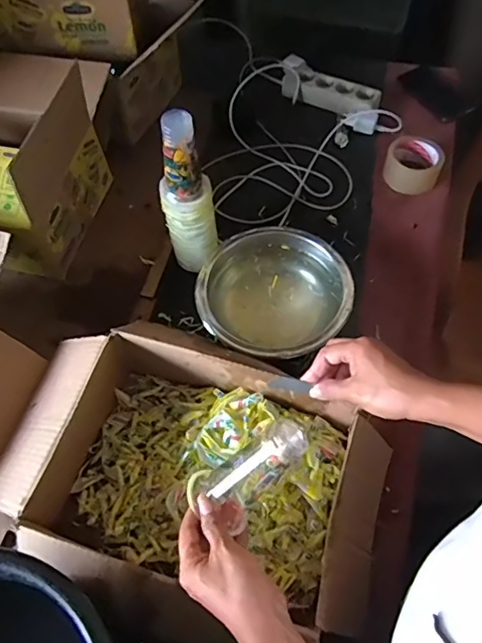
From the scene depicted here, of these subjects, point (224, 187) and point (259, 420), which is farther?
point (224, 187)

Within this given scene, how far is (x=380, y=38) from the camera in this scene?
1.263 m

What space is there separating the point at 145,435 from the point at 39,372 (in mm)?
166

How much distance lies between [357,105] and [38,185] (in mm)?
626

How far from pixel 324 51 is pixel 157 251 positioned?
30.18 inches

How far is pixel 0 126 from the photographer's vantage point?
2.879 ft

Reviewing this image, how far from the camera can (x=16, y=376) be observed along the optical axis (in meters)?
0.669

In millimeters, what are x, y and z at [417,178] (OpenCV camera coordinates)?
(314, -255, 900)

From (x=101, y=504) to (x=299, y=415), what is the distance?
0.276 meters

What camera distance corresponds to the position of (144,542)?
2.054 ft

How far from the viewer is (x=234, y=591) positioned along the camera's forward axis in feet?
1.322

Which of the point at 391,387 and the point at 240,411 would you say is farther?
the point at 240,411

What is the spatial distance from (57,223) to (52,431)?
13.79 inches

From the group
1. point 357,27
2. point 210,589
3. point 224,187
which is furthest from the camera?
point 357,27

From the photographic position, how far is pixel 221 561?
42.2 cm

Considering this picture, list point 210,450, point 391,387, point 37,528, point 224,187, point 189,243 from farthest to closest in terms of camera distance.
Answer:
point 224,187 → point 189,243 → point 210,450 → point 37,528 → point 391,387

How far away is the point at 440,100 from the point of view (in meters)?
1.055

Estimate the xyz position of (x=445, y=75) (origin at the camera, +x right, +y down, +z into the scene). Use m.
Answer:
(0.439, -0.528, 1.086)

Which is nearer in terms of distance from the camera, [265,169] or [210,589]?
[210,589]

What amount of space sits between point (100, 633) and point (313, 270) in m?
0.558

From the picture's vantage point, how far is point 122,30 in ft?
2.889

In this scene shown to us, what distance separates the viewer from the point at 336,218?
89.3 centimetres

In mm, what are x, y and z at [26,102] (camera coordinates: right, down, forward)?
(-364, -371, 857)
